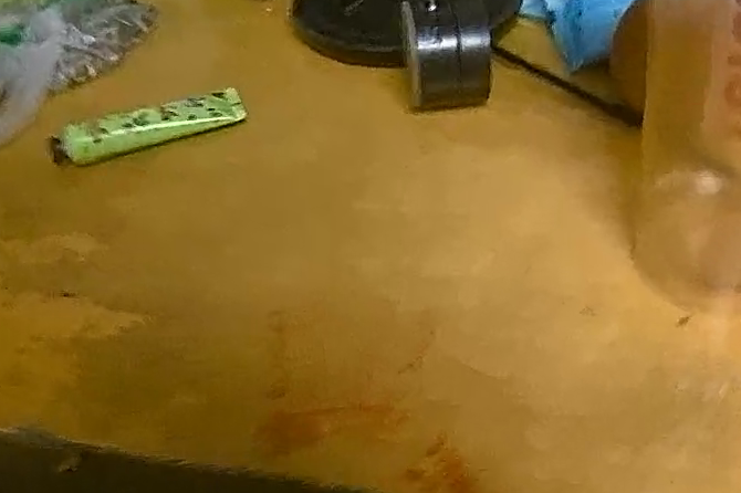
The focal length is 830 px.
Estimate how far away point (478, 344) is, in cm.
32.2
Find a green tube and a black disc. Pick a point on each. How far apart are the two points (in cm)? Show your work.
Green tube: at (122, 133), depth ~ 44.8 cm
Black disc: at (350, 13), depth ~ 48.0 cm
Gap in the image plane ~ 15.9 cm
Depth gap = 48.0 - 44.8 = 3.2 cm
Total distance = sqrt(gap in the image plane**2 + depth gap**2) = sqrt(15.9**2 + 3.2**2) = 16.2 cm
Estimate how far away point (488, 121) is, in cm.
40.8
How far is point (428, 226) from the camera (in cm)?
36.9
